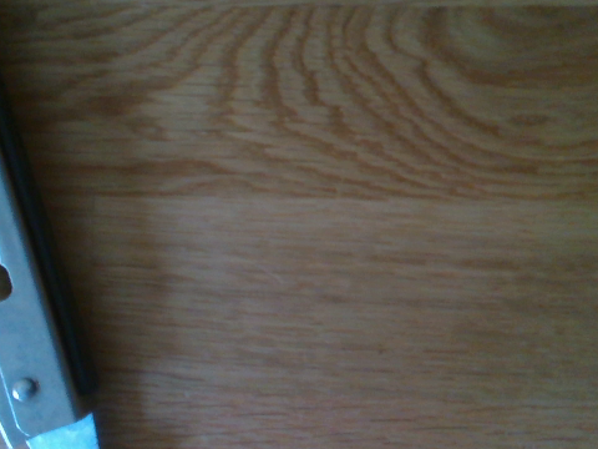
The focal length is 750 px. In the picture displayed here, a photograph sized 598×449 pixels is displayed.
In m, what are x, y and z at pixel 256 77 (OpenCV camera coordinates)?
(-0.012, -0.041, 0.211)

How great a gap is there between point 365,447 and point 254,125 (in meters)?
0.098

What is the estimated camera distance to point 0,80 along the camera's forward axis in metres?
0.199

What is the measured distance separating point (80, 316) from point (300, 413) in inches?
2.73

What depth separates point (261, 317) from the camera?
0.218m

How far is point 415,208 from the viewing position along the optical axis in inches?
8.47

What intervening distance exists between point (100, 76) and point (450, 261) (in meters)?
0.112

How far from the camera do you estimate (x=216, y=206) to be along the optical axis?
0.703 feet

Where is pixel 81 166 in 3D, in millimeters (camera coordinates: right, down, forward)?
(-62, -16, 212)

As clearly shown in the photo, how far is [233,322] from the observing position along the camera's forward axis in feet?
0.714

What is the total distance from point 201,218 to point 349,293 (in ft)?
0.156

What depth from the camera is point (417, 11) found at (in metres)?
0.210

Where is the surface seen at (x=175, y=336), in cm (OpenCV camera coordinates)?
(-3.6, 3.2, 21.8)

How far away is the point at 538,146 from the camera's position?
0.703 feet

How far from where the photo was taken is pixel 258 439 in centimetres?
22.1

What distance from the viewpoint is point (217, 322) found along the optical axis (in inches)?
8.57

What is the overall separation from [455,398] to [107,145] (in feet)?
0.402

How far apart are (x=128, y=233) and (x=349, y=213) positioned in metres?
0.063
